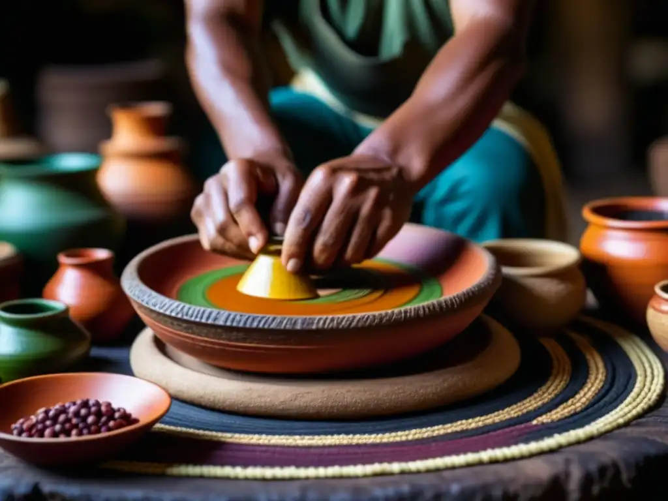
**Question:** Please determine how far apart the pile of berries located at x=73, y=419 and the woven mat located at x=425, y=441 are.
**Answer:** 0.3 metres

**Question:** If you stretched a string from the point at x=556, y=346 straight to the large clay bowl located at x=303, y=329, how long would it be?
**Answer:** 0.3 metres

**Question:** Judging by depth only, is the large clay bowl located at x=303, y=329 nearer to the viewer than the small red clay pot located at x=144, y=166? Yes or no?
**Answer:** yes

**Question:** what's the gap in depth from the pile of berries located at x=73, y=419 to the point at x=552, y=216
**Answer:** 0.7 metres

